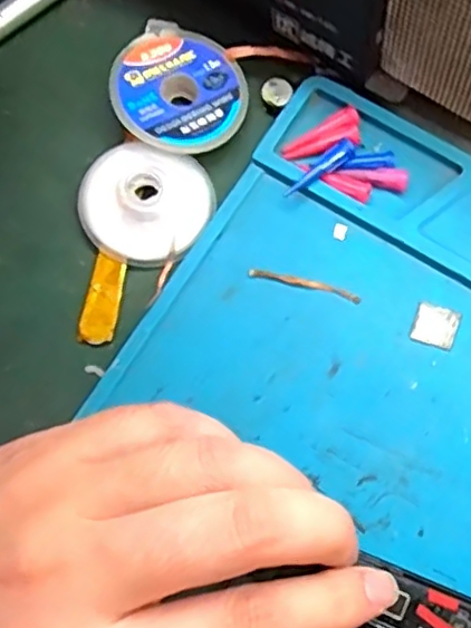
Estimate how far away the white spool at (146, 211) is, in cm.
23.0
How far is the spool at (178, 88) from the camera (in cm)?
23.4
